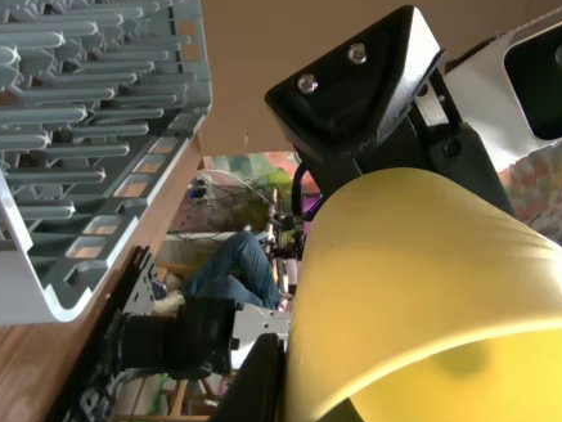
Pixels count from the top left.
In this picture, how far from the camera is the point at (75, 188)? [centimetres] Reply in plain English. About 40.4 centimeters from the camera.
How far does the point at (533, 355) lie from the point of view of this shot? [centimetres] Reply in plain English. Roughly 10.4 centimeters from the viewpoint.
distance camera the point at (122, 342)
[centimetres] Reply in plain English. 49.7 centimeters, roughly.
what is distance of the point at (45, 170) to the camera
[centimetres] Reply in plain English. 35.3 centimeters or so.
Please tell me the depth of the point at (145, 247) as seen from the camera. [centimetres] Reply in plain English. That's 60.0 centimeters.
